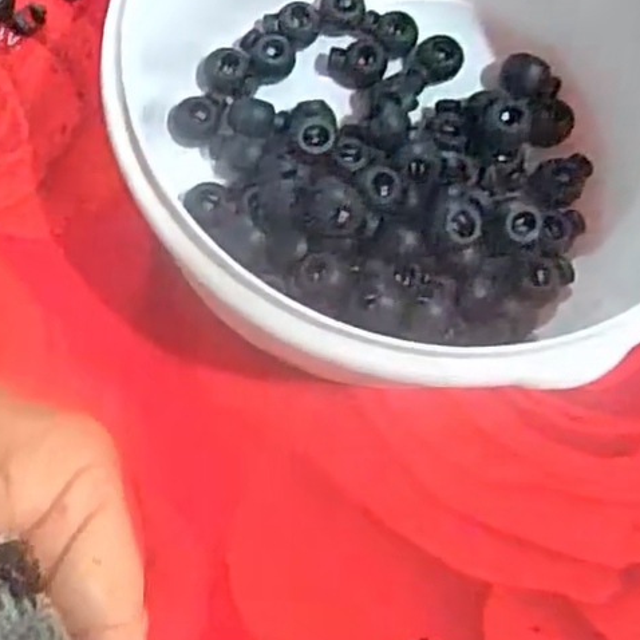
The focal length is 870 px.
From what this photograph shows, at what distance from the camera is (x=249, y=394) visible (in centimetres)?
26.8

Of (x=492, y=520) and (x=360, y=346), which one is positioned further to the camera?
(x=492, y=520)

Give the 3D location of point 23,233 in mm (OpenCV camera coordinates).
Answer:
(-97, -28, 273)

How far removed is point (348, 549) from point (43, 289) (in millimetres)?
122

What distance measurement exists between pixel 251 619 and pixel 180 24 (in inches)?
7.24

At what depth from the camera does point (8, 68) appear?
0.940 feet

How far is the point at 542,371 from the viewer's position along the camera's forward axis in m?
0.21

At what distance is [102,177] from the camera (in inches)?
11.07

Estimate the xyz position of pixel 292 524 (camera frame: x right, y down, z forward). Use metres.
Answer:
(-0.009, 0.059, 0.264)

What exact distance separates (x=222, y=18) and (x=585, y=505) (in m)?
0.19

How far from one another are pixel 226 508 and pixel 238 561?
1.5cm

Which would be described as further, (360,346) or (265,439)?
(265,439)

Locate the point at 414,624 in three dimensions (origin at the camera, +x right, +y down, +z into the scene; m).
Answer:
(0.025, 0.085, 0.262)

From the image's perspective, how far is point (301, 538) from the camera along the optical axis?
0.864ft

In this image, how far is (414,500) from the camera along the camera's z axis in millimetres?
270

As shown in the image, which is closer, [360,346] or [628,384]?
[360,346]

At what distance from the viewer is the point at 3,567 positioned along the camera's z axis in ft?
0.58

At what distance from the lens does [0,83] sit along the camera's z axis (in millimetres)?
284

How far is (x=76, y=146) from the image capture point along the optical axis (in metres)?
0.28

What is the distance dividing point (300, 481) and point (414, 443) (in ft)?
0.12

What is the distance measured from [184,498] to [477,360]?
0.340 ft
